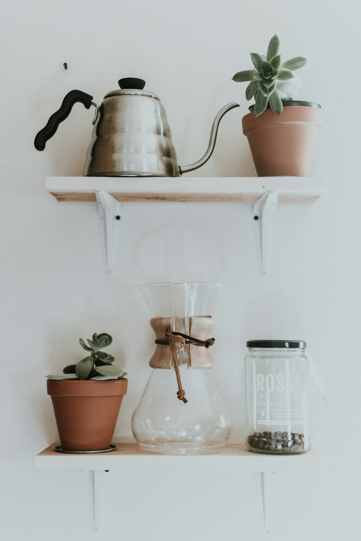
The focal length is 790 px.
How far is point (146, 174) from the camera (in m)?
1.025
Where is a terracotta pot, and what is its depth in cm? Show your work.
Pixel: (86, 412)
Edge pixels: (72, 450), (98, 381)
Size in pixels = √((98 - 72)² + (450 - 381)²) = 74 px
True size ≈ 9.5 cm
Distance = focal length · true size / size in pixels = 790 · 9.5 / 74 = 101.4 cm
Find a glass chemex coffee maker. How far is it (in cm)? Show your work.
Pixel: (182, 375)
Edge pixels: (182, 284), (182, 453)
Size in pixels = 453 - 284 = 169 px
True size ≈ 22.2 cm
Distance = focal length · true size / size in pixels = 790 · 22.2 / 169 = 103.8 cm
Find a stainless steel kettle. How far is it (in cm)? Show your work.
Pixel: (128, 133)
Edge pixels: (48, 120), (212, 148)
Size in pixels = √((212 - 48)² + (148 - 120)²) = 166 px
True size ≈ 22.0 cm
Distance = focal length · true size / size in pixels = 790 · 22.0 / 166 = 104.7 cm
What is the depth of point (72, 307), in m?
1.140
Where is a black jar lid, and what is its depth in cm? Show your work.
Pixel: (276, 343)
Edge pixels: (247, 343), (306, 344)
Size in pixels = √((306 - 247)² + (344 - 343)²) = 59 px
True size ≈ 7.8 cm
Distance = focal length · true size / size in pixels = 790 · 7.8 / 59 = 104.4 cm
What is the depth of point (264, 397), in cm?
103.2
